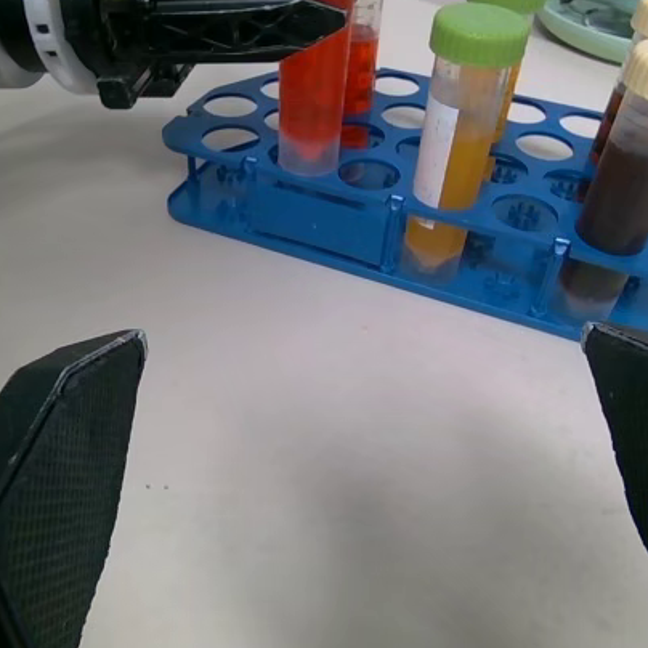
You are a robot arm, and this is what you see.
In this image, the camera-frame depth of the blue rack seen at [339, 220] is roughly 281mm.
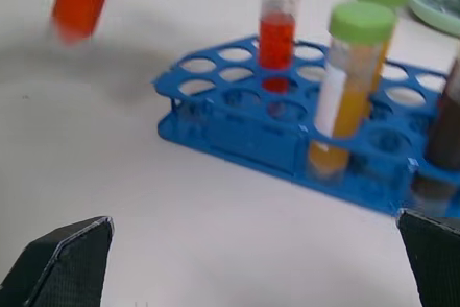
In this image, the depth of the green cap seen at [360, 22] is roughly 215mm.
